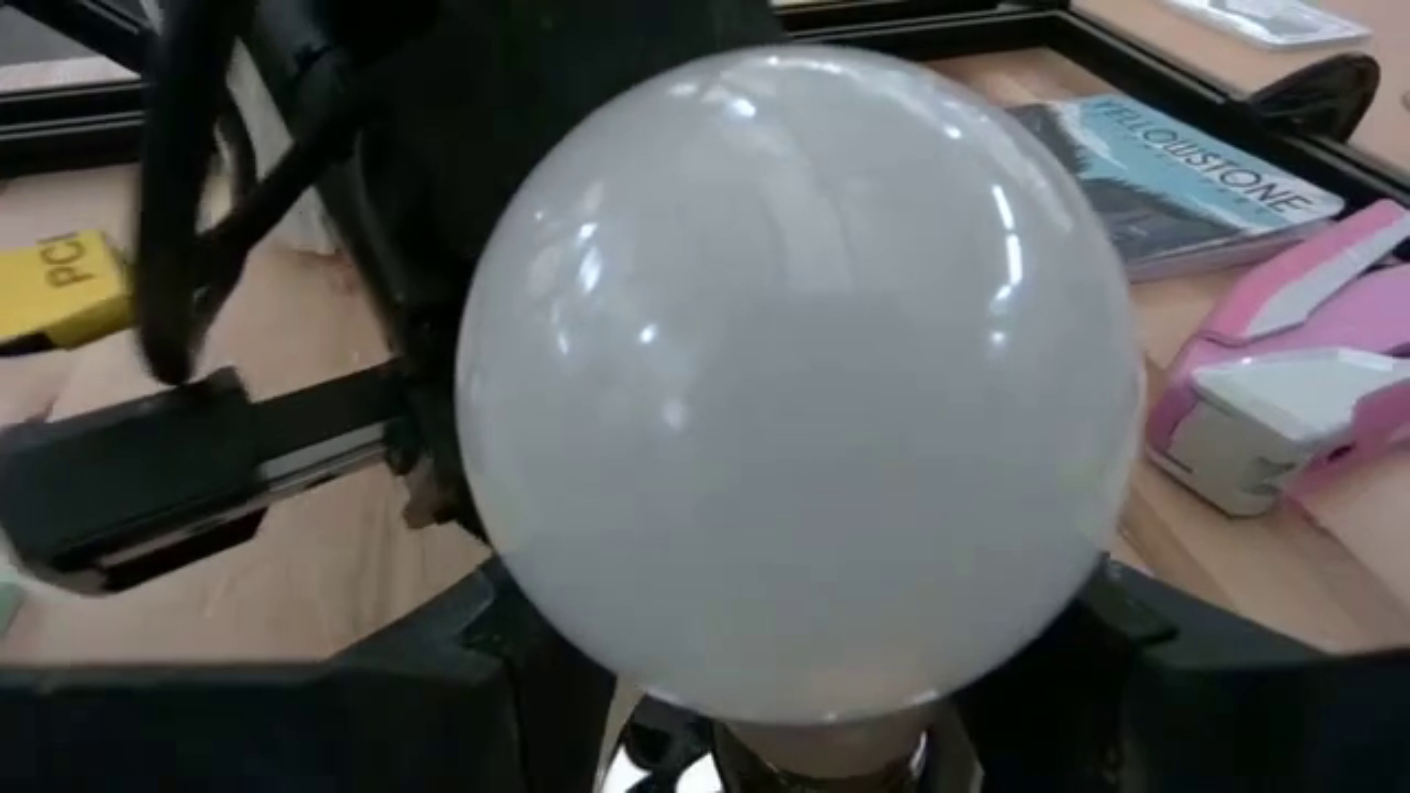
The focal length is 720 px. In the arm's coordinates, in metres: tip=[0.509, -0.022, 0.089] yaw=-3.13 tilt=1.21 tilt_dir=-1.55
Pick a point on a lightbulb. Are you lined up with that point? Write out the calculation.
Lightbulb: pixel (798, 384)
Spot straight below the gripper: (774, 514)
Error right in the image: about -0.001 m
Error up in the image: about -0.030 m (measured parallel to the ground, though from here the point appears above the landing spot)
Image right, in the arm's axes = (cos(yaw), sin(yaw)) = (cos(-3.13), sin(-3.13)) = (-1.000, -0.012)
Image up, in the arm's axes = (-sin(yaw), cos(yaw)) = (0.012, -1.000)
Move = error right * image right + error up * image up = -0.001 * (-1.000, -0.012) + (-0.030) * (0.012, -1.000) = (0.001, 0.030) m
Goal = tip + move = (0.509, -0.022) + (0.001, 0.030) = (0.510, 0.008) m
Distance to move = sqrt(0.001^2 + 0.030^2) = 0.030 m
Lined up (within 0.02 m)? 0.030 >= 0.02, so no
